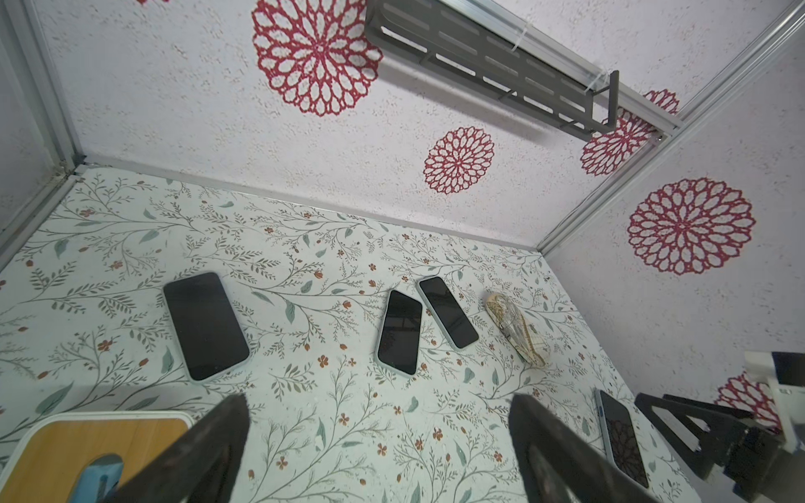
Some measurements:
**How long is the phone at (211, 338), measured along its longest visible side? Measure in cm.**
13.9

